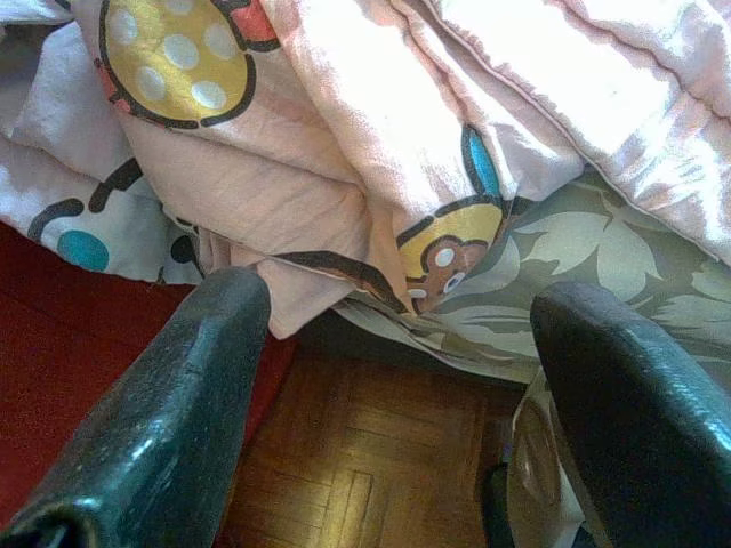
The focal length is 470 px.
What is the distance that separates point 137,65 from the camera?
0.199 meters

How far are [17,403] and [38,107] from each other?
222mm

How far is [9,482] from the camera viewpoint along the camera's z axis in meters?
0.341

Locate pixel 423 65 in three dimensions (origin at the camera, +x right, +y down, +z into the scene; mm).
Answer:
(24, -87, 190)

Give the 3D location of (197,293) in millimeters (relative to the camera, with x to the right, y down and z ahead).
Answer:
(-32, 4, 85)

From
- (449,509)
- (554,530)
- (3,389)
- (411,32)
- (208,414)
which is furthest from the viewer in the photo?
(449,509)

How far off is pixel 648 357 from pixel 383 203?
0.142 metres

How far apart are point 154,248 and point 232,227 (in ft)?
0.283

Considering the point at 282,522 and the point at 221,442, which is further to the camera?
the point at 282,522

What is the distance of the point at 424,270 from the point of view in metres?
0.208

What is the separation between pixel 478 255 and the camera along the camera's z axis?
219mm

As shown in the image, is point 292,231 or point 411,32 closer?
point 411,32

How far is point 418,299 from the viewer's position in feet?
0.728

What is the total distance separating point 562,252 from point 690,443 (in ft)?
0.678

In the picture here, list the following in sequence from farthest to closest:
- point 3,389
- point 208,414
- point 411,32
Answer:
point 3,389 > point 411,32 > point 208,414

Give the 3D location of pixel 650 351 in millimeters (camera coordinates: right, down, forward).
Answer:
(42, 11, 67)

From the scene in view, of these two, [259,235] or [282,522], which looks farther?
[282,522]

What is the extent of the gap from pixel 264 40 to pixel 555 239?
17.4cm

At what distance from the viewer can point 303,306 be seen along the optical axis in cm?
25.6

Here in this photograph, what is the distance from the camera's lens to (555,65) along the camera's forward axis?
0.197 m

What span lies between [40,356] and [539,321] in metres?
0.370

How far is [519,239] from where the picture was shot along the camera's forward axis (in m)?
0.252

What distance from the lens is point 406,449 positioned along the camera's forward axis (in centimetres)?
59.0
